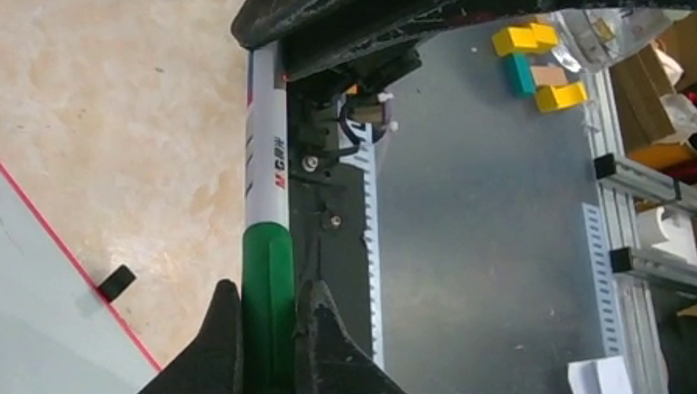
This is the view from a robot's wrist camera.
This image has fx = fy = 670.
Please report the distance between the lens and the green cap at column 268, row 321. Seen from the camera, the green cap at column 268, row 321 lies at a depth of 12.8 centimetres.
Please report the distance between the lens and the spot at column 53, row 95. Seen from the camera, the spot at column 53, row 95 lies at a depth of 44.8 centimetres.
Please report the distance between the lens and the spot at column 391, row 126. Seen from the camera, the spot at column 391, row 126 lies at a depth of 66.3 centimetres.
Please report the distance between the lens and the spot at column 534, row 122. Seen from the camera, the spot at column 534, row 122 lies at a depth of 83.9 centimetres.
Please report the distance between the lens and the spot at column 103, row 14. Seen from the camera, the spot at column 103, row 14 lies at a depth of 49.3 centimetres.
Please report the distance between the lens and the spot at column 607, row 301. Seen from the camera, the spot at column 607, row 301 lies at a depth of 82.2 centimetres.
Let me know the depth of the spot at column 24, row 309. The distance from the camera to the spot at column 24, row 309 is 30.6 centimetres.
